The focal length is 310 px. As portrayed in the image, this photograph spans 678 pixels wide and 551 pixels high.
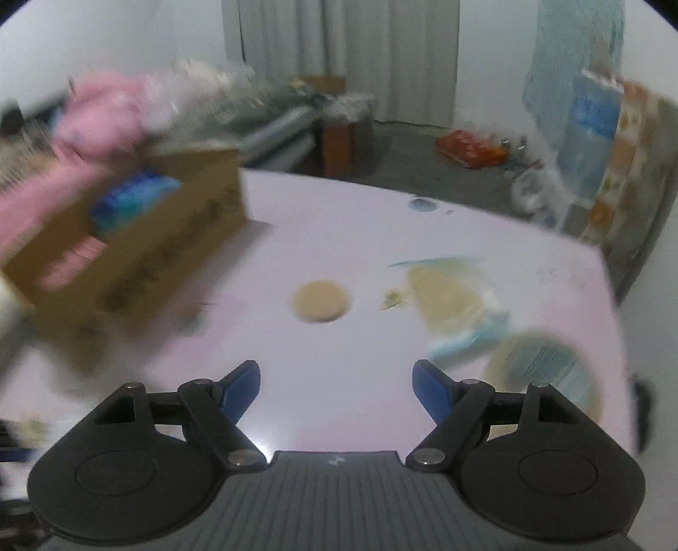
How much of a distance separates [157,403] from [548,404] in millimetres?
113

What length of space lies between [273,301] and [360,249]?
0.404 ft

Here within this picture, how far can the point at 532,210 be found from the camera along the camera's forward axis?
1.27 m

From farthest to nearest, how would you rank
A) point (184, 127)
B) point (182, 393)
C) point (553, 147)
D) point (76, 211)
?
point (553, 147) → point (184, 127) → point (76, 211) → point (182, 393)

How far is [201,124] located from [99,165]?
262 mm

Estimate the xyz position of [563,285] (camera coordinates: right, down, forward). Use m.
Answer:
(0.275, -0.004, 0.315)

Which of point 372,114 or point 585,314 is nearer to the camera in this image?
point 585,314

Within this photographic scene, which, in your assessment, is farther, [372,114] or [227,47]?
[227,47]

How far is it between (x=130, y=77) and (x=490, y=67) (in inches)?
90.71

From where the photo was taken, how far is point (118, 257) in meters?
0.23

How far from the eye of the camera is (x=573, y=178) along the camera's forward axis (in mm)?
732

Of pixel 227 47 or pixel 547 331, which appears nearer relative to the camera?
pixel 547 331

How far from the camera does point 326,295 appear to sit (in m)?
0.32

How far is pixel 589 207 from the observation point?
0.70m

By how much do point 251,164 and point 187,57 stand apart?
8.650ft

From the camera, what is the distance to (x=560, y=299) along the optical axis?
299 mm

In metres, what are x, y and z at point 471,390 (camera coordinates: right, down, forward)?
(0.040, 0.030, 0.086)

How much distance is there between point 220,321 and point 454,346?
0.22 meters

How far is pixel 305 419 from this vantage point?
0.735ft

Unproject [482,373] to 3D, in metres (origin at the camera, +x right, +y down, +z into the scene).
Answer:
(0.123, 0.072, 0.244)

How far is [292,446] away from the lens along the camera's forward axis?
209 mm

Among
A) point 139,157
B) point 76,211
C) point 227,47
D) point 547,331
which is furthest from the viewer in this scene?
point 227,47

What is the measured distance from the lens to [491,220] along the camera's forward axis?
416 mm
